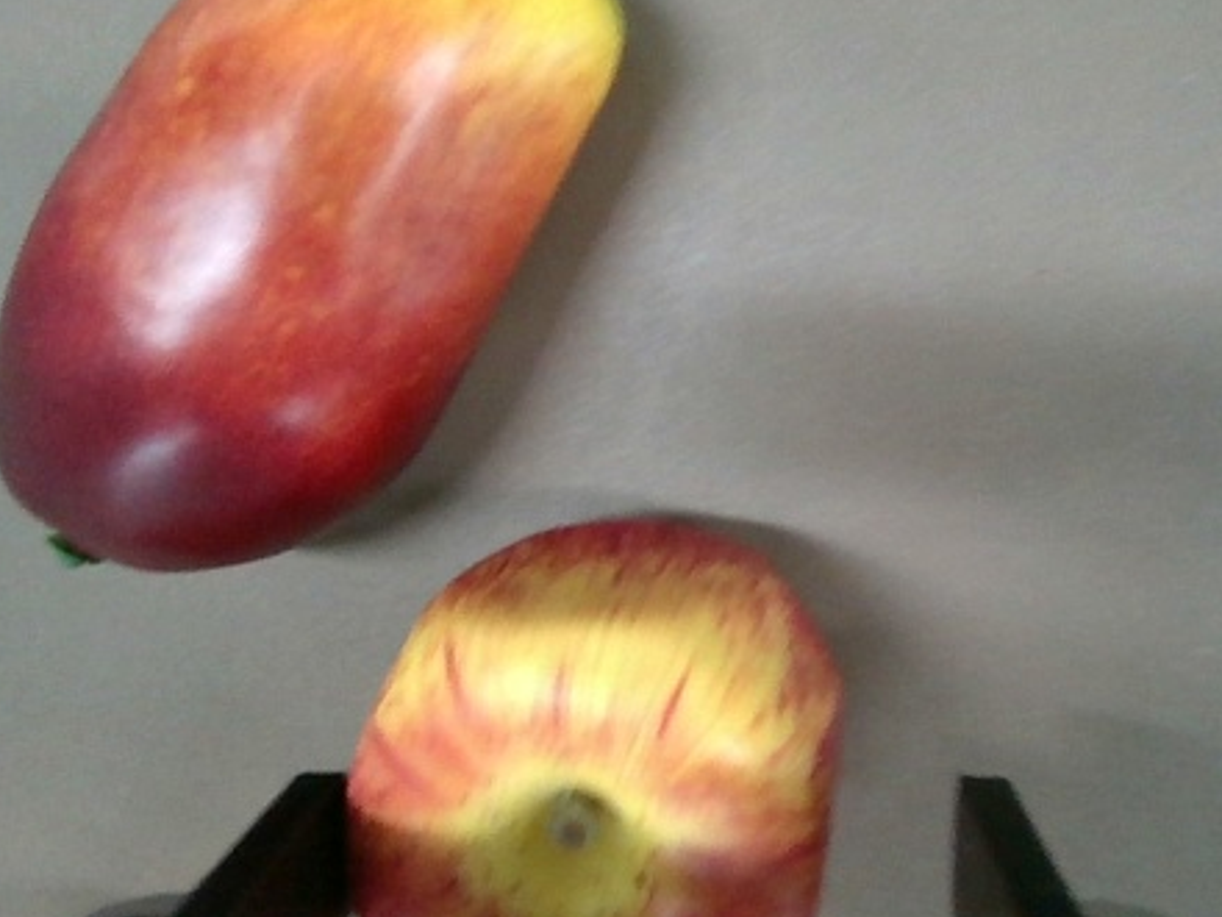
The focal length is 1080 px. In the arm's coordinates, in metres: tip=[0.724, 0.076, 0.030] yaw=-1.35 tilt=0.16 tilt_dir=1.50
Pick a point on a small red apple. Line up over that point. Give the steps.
Small red apple: at (592, 790)
Where the gripper would land: (652, 841)
Error right in the image ≈ 0.000 m
Error up in the image ≈ 0.019 m
Image right, in the arm's axes = (cos(yaw), sin(yaw)) = (cos(-1.35), sin(-1.35)) = (0.219, -0.976)
Image up, in the arm's axes = (-sin(yaw), cos(yaw)) = (0.976, 0.219)
Move = error right × image right + error up × image up = 0.000 × (0.219, -0.976) + 0.019 × (0.976, 0.219) = (0.019, 0.004) m
New position = tip + move = (0.724, 0.076) + (0.019, 0.004) = (0.743, 0.080) m
Distance to move = √(0.019² + 0.004²) = 0.019 m
Already lined up (within 0.02 m)? 0.019 < 0.02, so yes
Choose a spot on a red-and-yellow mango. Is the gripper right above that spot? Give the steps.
Red-and-yellow mango: at (281, 232)
Where the gripper would land: (652, 841)
Error right in the image ≈ -0.043 m
Error up in the image ≈ 0.091 m
Image right, in the arm's axes = (cos(yaw), sin(yaw)) = (cos(-1.35), sin(-1.35)) = (0.219, -0.976)
Image up, in the arm's axes = (-sin(yaw), cos(yaw)) = (0.976, 0.219)
Move = error right × image right + error up × image up = -0.043 × (0.219, -0.976) + 0.091 × (0.976, 0.219) = (0.079, 0.062) m
New position = tip + move = (0.724, 0.076) + (0.079, 0.062) = (0.803, 0.138) m
Distance to move = √(0.079² + 0.062²) = 0.100 m
Lined up (within 0.02 m)? 0.100 ≥ 0.02, so no
